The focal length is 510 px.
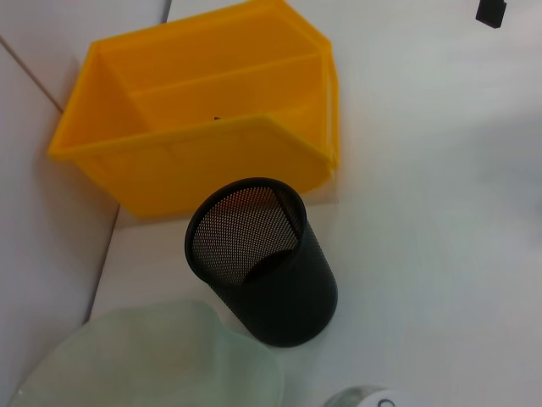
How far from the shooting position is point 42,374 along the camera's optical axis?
375 mm

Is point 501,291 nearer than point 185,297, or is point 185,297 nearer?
point 501,291

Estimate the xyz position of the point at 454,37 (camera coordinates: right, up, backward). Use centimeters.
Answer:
(18.5, 16.4, -50.8)

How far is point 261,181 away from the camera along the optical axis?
0.348m

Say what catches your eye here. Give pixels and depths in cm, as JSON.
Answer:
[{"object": "plate", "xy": [145, 359], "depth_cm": 39.0}, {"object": "pen holder", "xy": [262, 264], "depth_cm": 41.9}, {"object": "yellow bin", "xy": [203, 144], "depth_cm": 39.2}]

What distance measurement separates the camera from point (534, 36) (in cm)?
47.7

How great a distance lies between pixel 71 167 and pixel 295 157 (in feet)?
0.689

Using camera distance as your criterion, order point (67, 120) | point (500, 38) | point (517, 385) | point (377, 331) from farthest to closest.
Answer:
1. point (500, 38)
2. point (67, 120)
3. point (377, 331)
4. point (517, 385)

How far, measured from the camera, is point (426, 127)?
1.503 ft

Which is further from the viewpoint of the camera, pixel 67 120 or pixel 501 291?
pixel 67 120

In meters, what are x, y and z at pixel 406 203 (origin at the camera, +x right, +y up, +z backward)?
(0.115, 0.001, -0.421)

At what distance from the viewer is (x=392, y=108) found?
0.484 meters

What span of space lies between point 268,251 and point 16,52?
0.257 metres

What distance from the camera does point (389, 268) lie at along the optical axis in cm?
39.4

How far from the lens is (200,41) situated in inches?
18.30

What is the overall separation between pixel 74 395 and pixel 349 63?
397 millimetres

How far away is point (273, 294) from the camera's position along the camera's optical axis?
31.6 cm

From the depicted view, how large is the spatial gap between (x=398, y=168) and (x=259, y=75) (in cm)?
15.7
